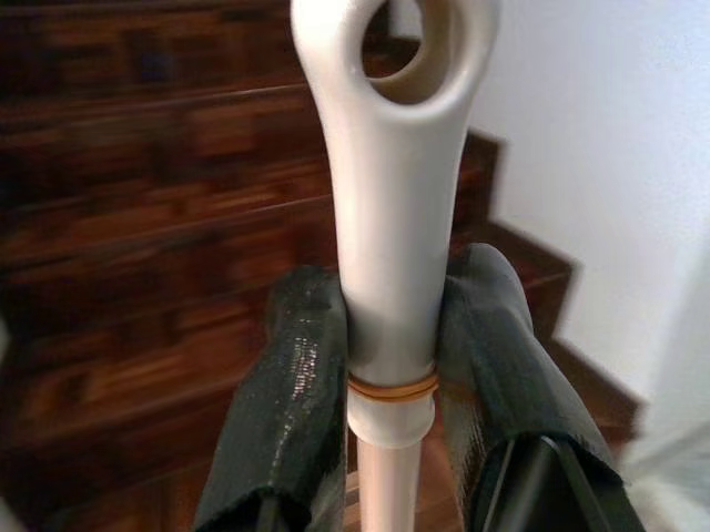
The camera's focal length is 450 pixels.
Question: How far away from the viewer does the surface at column 436, row 274 sit in cm?
Answer: 8.1 centimeters

Question: Work out whether the surface at column 318, row 299 or the surface at column 221, row 335 is the more distant one.
Answer: the surface at column 221, row 335

Question: What's the range from the camera to the surface at column 325, row 369 in cm?
Answer: 6.5 centimeters

Question: From the camera, how far is the surface at column 241, row 236 in cm?
Answer: 80.7 centimeters

Question: From the camera, how far is the surface at column 432, row 188 in cm?
Answer: 7.0 centimeters

Question: What depth would a depth sensor at the camera report for the surface at column 444, row 234 in cm?
Answer: 7.8 centimeters

Question: Tell me how far it is between the surface at column 432, row 188 and the surface at column 318, row 299. (in cm)
Answer: 3.0 centimeters

Question: What is the direct line distance between the surface at column 221, row 335 and the surface at column 444, row 234 in cm?
Answer: 75.3 centimeters

